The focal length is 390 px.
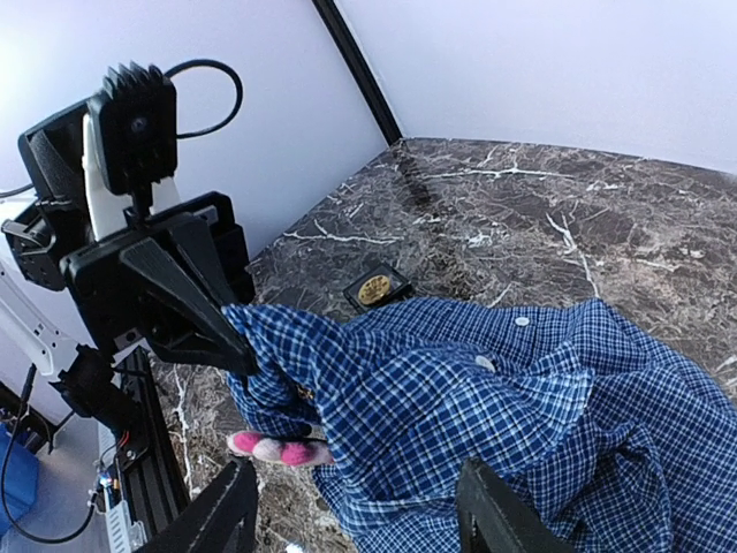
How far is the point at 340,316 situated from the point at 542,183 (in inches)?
12.98

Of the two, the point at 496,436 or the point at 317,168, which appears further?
the point at 317,168

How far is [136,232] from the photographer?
17.7 centimetres

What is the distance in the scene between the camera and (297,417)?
0.168m

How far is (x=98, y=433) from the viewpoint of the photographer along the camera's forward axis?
0.541m

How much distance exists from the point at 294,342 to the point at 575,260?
347 mm

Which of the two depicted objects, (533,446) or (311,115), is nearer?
(533,446)

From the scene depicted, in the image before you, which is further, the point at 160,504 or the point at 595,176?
the point at 595,176

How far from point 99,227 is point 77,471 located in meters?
0.563

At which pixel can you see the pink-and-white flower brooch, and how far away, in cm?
(278, 451), 17.6 cm

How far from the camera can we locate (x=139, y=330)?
0.188 metres

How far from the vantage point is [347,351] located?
0.145 metres

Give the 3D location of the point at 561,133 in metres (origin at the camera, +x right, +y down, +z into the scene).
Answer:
(0.316, -0.224, 0.529)

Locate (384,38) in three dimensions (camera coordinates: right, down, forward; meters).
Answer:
(0.051, -0.472, 0.681)

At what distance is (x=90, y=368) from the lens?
0.442 m

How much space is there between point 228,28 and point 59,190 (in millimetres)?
580

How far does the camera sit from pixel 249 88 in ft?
2.184

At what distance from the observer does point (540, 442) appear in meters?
0.134
